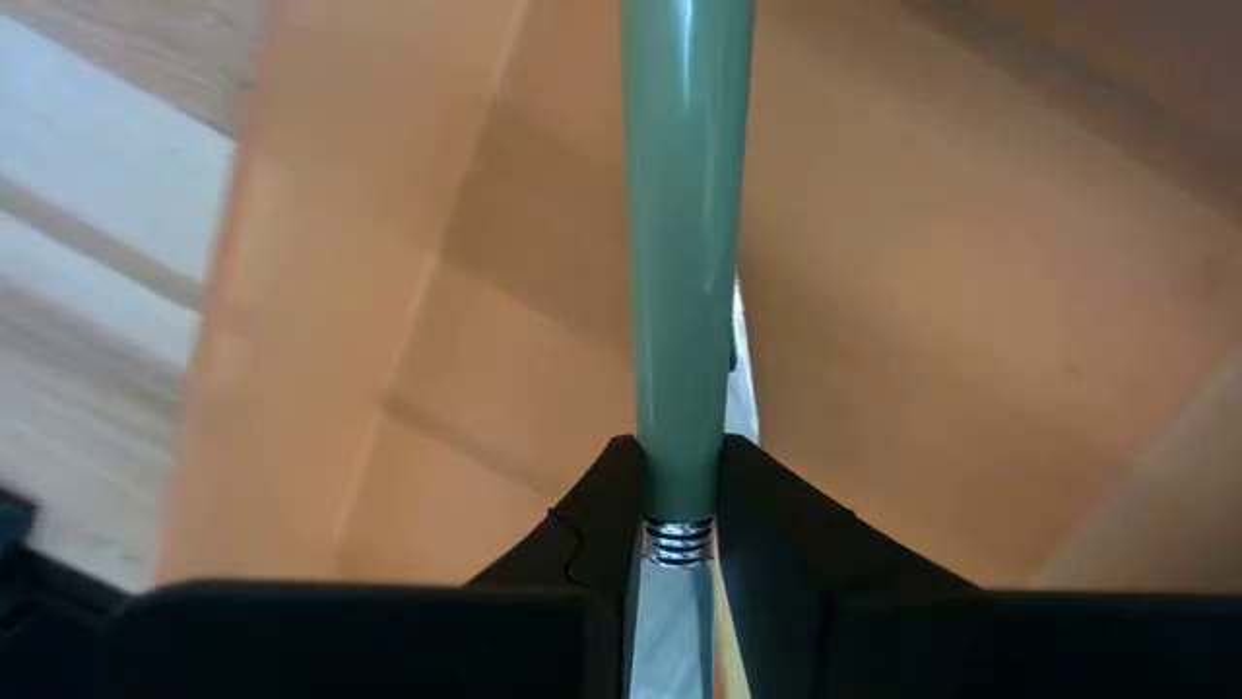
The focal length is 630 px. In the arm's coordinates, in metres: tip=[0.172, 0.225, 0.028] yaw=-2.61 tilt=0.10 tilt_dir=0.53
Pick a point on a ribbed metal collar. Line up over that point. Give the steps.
Ribbed metal collar: pixel (674, 546)
Going straight down, the gripper lands at: (681, 458)
Error right in the image: about 0.000 m
Error up in the image: about -0.007 m
Image right, in the arm's axes = (cos(yaw), sin(yaw)) = (cos(-2.61), sin(-2.61)) = (-0.862, -0.507)
Image up, in the arm's axes = (-sin(yaw), cos(yaw)) = (0.507, -0.862)
Move = error right * image right + error up * image up = 0.000 * (-0.862, -0.507) + (-0.007) * (0.507, -0.862) = (-0.004, 0.006) m
Target = tip + move = (0.172, 0.225) + (-0.004, 0.006) = (0.168, 0.231) m
Distance to move = sqrt((-0.004)^2 + 0.006^2) = 0.007 m
Lined up to begin with (within 0.02 m)? 0.007 < 0.02, so yes
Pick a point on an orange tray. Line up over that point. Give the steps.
Orange tray: pixel (387, 292)
Going straight down, the gripper lands at: (681, 458)
Error right in the image: about -0.068 m
Error up in the image: about 0.018 m
Image right, in the arm's axes = (cos(yaw), sin(yaw)) = (cos(-2.61), sin(-2.61)) = (-0.862, -0.507)
Image up, in the arm's axes = (-sin(yaw), cos(yaw)) = (0.507, -0.862)
Move = error right * image right + error up * image up = -0.068 * (-0.862, -0.507) + 0.018 * (0.507, -0.862) = (0.068, 0.019) m
Target = tip + move = (0.172, 0.225) + (0.068, 0.019) = (0.240, 0.244) m
Distance to move = sqrt(0.068^2 + 0.019^2) = 0.071 m
Lined up to begin with (within 0.02 m)? 0.071 >= 0.02, so no
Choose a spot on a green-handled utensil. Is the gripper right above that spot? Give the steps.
Green-handled utensil: pixel (686, 233)
Going straight down, the gripper lands at: (681, 458)
Error right in the image: about -0.001 m
Error up in the image: about 0.042 m
Image right, in the arm's axes = (cos(yaw), sin(yaw)) = (cos(-2.61), sin(-2.61)) = (-0.862, -0.507)
Image up, in the arm's axes = (-sin(yaw), cos(yaw)) = (0.507, -0.862)
Move = error right * image right + error up * image up = -0.001 * (-0.862, -0.507) + 0.042 * (0.507, -0.862) = (0.022, -0.036) m
Target = tip + move = (0.172, 0.225) + (0.022, -0.036) = (0.194, 0.189) m
Distance to move = sqrt(0.022^2 + (-0.036)^2) = 0.042 m
Lined up (within 0.02 m)? 0.042 >= 0.02, so no
